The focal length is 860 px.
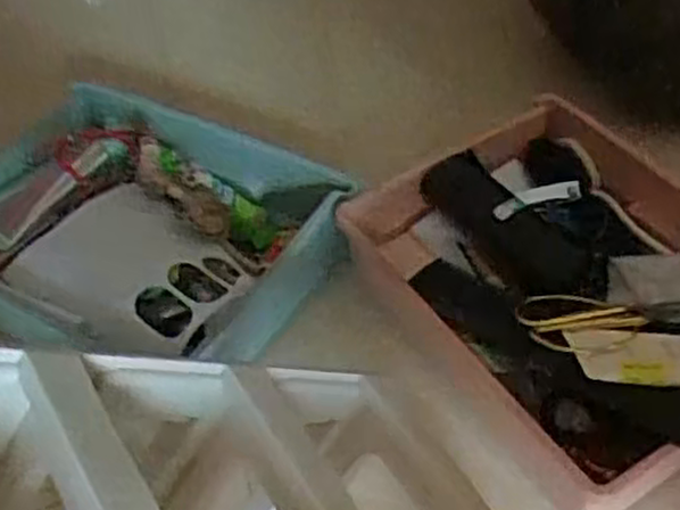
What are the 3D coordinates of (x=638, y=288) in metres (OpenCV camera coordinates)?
(0.182, 0.020, 0.520)

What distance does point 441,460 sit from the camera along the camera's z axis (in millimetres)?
346

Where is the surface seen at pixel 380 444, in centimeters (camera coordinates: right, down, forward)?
(1.7, 8.1, 36.9)

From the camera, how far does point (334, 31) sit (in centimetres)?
130.8

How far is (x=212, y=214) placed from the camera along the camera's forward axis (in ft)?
1.95

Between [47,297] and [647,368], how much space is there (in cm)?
37.0

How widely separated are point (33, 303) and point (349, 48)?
2.804ft

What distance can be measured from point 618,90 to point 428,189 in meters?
0.32

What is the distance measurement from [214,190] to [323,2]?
67.5cm

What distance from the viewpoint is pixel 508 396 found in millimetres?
458

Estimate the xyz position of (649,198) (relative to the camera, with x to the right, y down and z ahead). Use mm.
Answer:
(204, -37, 563)

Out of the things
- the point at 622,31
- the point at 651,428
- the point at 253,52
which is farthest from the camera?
the point at 253,52

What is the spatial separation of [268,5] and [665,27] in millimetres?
594

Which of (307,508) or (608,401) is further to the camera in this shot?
(608,401)

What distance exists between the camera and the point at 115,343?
53.6 centimetres

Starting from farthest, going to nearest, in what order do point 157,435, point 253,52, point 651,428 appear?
point 253,52
point 651,428
point 157,435

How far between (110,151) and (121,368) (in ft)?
1.33

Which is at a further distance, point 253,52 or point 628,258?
point 253,52

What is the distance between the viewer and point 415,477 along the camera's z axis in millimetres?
351

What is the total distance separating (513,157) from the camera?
616 mm

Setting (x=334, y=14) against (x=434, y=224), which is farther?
(x=334, y=14)

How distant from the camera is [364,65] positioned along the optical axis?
129.8cm

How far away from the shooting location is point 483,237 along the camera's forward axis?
55.9cm
